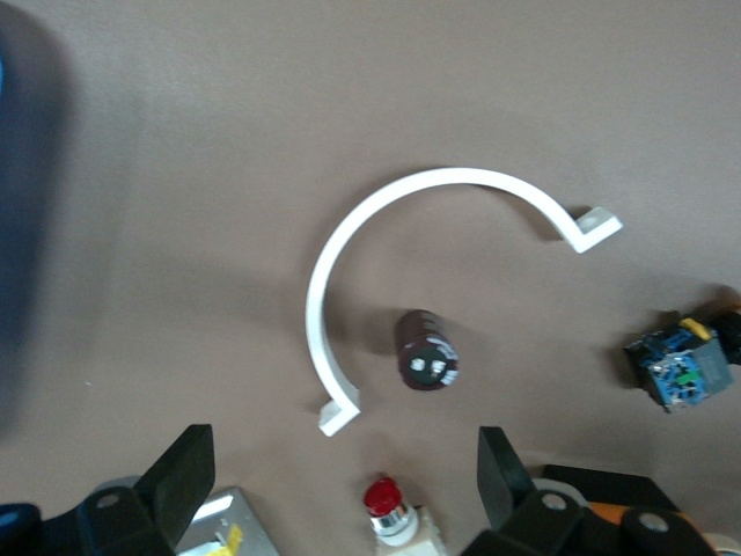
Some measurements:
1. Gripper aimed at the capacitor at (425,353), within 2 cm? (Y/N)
N
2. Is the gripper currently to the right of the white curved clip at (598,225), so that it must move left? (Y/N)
N
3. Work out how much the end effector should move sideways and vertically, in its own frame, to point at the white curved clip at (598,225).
You'd move 5.0 in right and 3.4 in up.
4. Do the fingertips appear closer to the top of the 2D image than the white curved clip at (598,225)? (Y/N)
N.
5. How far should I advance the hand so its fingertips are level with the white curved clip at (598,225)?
Still 2.9 in.
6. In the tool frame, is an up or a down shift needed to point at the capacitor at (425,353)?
The gripper should go up.
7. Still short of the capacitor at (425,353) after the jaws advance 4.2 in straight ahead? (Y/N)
N
